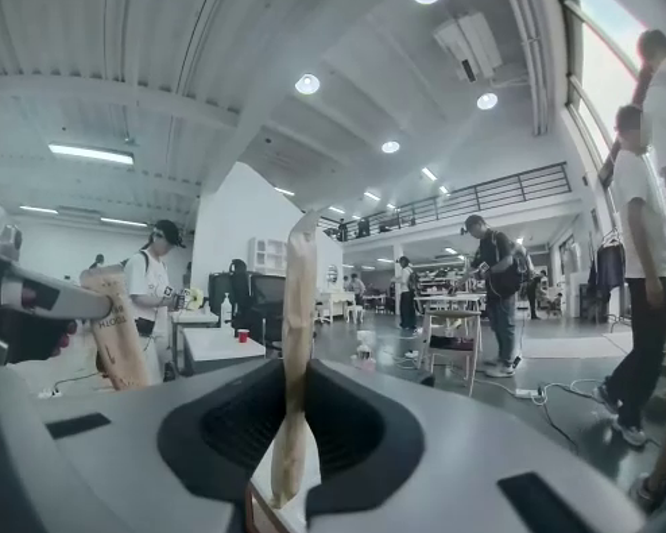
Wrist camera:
From the look of it, the surface at (225, 118) is 5.1 feet from the camera.
In camera coordinates, the surface at (212, 116) has a depth of 4.8 feet.
The surface at (360, 123) is at a depth of 18.2 feet.
The camera is separated from the surface at (310, 186) by 27.3 feet.
In camera coordinates, the surface at (228, 278) has a depth of 7.9 feet.
Measured from the camera, the closer of the surface at (220, 155) and the surface at (270, 253) is the surface at (220, 155).
As the crow flies, the surface at (360, 123) to the surface at (270, 253) is 16.1 feet.
Straight-line distance, the surface at (310, 186) to the surface at (212, 116): 23.4 feet.
